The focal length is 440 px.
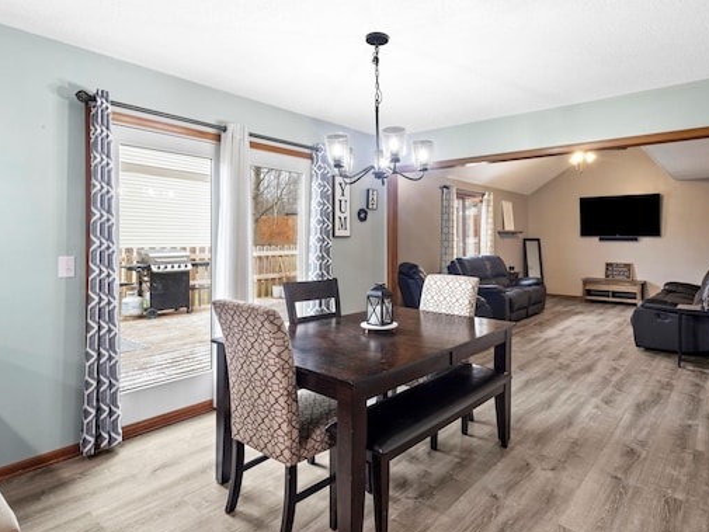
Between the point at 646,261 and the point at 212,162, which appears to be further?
the point at 646,261

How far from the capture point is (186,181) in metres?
3.38

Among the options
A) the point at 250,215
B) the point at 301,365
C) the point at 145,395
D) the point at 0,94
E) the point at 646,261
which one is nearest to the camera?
the point at 301,365

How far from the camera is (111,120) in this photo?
2940 mm

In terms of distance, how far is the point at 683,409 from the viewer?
129 inches

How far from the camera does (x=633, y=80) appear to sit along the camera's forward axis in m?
3.09

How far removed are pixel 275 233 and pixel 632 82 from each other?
311 centimetres

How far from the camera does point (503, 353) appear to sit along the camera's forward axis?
2.79m

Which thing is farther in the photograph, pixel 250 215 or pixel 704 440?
pixel 250 215

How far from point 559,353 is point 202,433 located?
3.84m

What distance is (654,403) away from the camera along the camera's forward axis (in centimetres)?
341

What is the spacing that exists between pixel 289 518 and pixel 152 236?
215 centimetres

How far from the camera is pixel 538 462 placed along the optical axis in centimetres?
258

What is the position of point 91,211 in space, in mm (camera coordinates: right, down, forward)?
(-1569, -333, 2806)

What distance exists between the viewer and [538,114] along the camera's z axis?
12.6 feet

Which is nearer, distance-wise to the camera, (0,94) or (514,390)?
(0,94)

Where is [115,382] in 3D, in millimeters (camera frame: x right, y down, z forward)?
(-1471, 721, 2913)

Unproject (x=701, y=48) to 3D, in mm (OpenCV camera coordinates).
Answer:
(2138, -1342, 2528)

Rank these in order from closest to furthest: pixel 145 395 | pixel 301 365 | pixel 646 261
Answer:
pixel 301 365
pixel 145 395
pixel 646 261

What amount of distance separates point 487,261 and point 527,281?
2.66ft

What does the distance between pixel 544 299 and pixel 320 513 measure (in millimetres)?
6396

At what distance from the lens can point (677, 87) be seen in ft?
10.3

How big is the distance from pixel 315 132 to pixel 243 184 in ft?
3.48
